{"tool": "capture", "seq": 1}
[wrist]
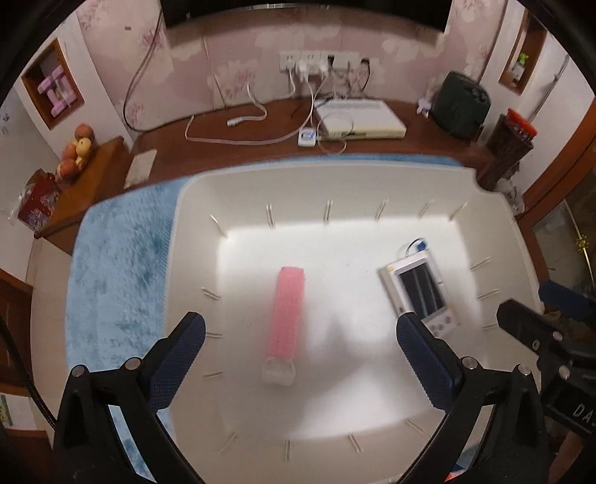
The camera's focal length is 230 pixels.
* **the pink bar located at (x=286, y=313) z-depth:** 7.4 inches
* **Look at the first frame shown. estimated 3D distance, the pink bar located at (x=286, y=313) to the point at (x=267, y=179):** 4.5 inches
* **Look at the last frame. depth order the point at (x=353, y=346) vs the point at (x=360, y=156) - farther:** The point at (x=360, y=156)
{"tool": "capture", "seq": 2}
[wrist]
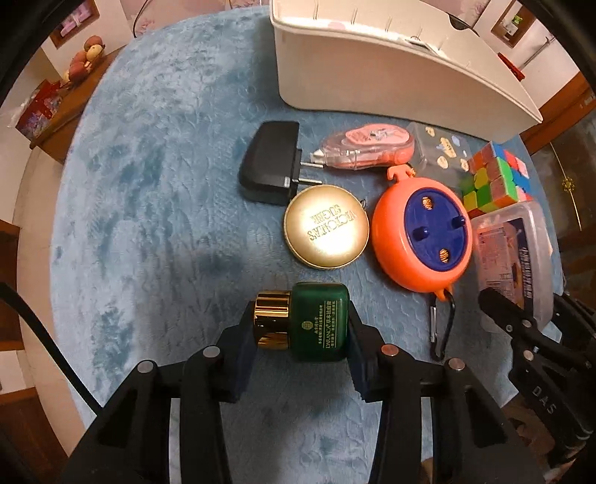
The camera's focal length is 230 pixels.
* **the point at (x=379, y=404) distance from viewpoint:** 5.1 inches
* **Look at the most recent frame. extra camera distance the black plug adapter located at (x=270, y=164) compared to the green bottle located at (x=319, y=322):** 1.6 inches
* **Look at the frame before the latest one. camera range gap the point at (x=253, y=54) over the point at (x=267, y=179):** 17.7 inches
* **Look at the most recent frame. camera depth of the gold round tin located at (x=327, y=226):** 5.3 inches
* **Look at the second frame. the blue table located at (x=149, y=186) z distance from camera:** 5.7 inches
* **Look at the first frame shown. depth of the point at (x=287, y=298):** 7.6 inches
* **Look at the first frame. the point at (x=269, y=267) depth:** 9.0 inches
